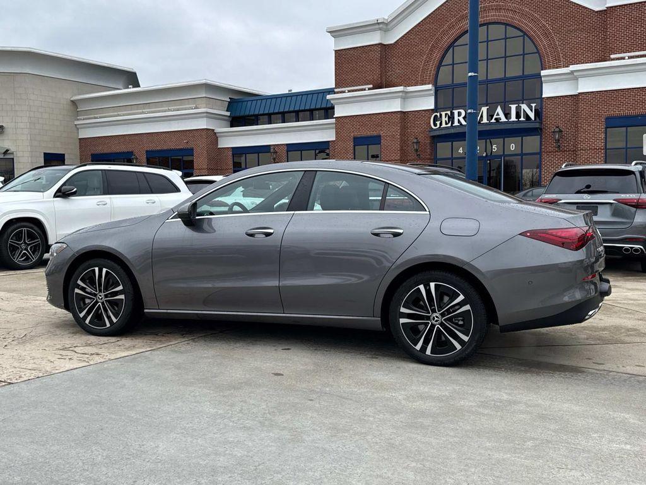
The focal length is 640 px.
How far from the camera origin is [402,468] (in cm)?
306

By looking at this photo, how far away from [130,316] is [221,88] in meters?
33.3

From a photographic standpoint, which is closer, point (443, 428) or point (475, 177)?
point (443, 428)

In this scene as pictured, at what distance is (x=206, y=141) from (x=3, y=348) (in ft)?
104

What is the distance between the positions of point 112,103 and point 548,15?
25.5 m

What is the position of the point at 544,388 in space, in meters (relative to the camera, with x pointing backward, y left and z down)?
(-4.33, -1.49, 0.98)

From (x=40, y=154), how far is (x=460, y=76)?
24.8 m

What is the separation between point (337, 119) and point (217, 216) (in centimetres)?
2666

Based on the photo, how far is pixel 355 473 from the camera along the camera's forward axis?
2990 mm

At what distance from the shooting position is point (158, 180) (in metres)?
11.9

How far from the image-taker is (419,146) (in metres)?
29.6

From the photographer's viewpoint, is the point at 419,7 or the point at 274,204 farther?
the point at 419,7

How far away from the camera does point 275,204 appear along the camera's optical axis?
5.42m

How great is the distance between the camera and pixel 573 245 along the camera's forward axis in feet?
15.0

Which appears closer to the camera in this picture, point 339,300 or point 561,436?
point 561,436

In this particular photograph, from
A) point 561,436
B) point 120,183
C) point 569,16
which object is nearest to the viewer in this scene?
point 561,436

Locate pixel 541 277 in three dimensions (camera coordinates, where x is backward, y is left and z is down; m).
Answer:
(-4.52, -1.53, 0.25)

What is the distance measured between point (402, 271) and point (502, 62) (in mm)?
25713

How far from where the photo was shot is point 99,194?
11.6 m

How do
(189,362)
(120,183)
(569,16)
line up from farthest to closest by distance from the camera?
1. (569,16)
2. (120,183)
3. (189,362)

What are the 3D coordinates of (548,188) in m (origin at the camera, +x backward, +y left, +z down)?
(-10.45, -3.66, -0.87)

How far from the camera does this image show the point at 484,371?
4742mm

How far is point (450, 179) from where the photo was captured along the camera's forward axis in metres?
5.37
